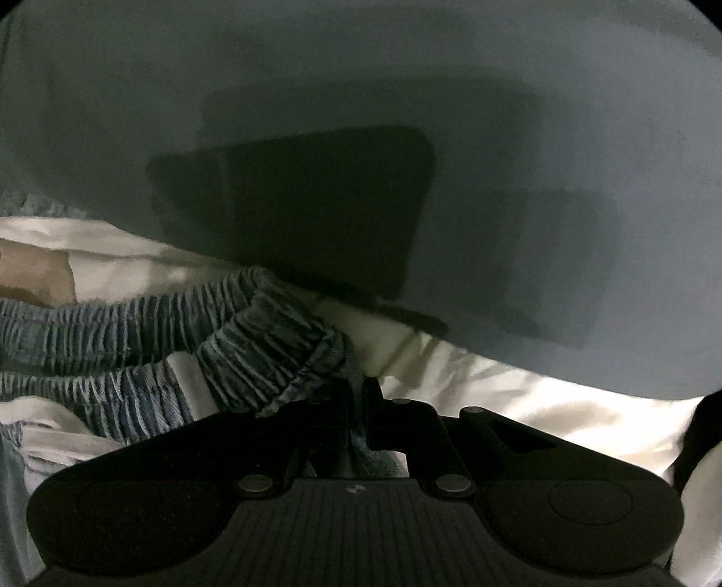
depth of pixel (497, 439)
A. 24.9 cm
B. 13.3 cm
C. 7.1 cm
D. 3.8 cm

C

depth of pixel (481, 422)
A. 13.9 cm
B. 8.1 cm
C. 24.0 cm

B

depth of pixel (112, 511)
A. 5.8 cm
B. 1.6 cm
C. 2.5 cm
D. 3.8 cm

D

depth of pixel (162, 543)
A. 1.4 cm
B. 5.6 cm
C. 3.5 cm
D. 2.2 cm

C

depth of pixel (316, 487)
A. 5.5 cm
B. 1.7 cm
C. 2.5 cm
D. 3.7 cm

A

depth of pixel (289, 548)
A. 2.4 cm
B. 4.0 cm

B

